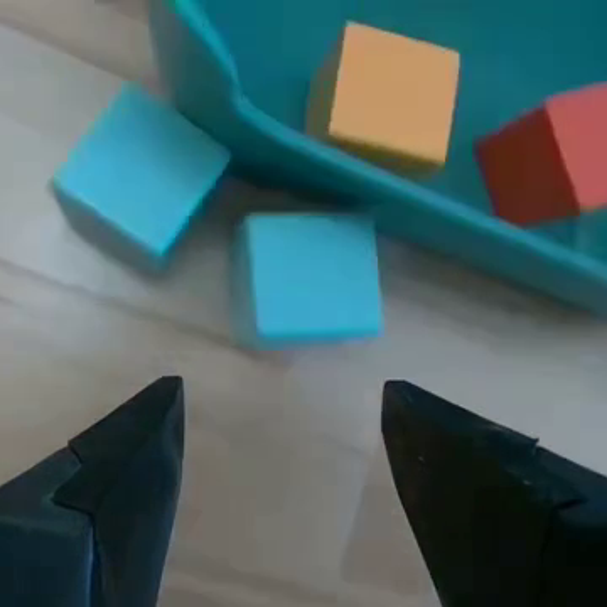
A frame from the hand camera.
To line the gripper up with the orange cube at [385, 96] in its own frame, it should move 1.0 inches to the right and 2.3 inches up.
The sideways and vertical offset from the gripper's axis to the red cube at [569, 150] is 2.8 inches to the right and 1.8 inches up.
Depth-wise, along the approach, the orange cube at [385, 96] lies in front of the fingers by 1.7 inches.
